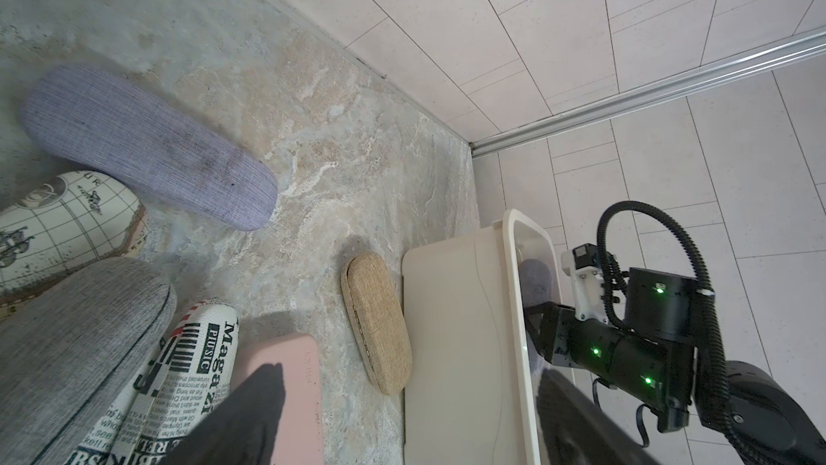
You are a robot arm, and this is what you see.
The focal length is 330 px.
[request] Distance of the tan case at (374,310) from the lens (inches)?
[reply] 14.3 inches.
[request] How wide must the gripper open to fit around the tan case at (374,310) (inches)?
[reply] It measures about 2.4 inches.
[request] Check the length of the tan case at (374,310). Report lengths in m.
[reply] It's 0.156 metres long.
